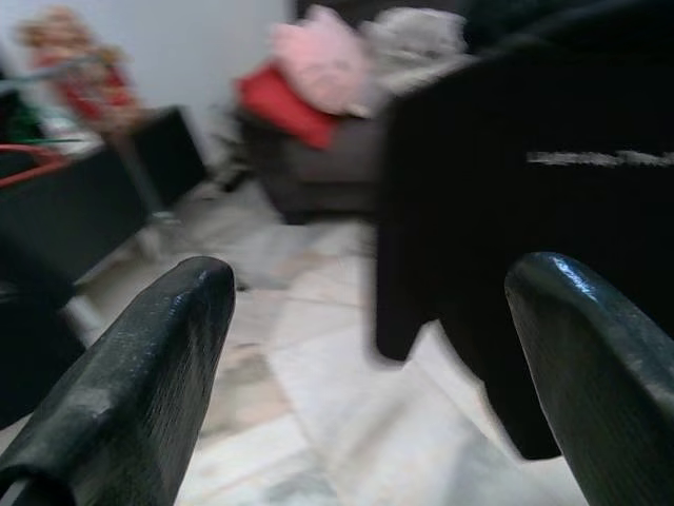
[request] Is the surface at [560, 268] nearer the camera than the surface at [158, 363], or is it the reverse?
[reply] The surface at [158, 363].
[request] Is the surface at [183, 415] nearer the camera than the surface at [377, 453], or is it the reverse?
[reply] The surface at [183, 415].
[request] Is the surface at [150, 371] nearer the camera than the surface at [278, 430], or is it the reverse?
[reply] The surface at [150, 371].
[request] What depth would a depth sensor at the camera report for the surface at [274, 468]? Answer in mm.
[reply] 934mm.
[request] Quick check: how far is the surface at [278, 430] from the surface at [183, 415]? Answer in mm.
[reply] 1022mm.
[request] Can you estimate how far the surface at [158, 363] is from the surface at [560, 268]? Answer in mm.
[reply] 75mm.
